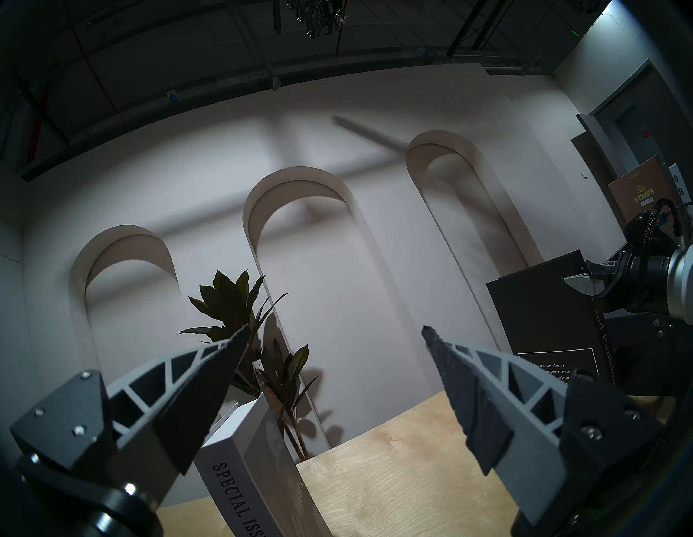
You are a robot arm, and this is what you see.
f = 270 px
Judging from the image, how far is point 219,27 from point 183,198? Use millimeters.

About 2722 millimeters.

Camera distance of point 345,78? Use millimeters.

About 2169 millimeters.

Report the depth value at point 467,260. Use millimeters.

About 2078 millimeters.

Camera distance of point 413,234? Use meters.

About 1.852 meters.

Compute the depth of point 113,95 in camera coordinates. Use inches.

About 107.9 inches.

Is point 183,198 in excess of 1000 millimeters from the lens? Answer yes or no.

Yes.

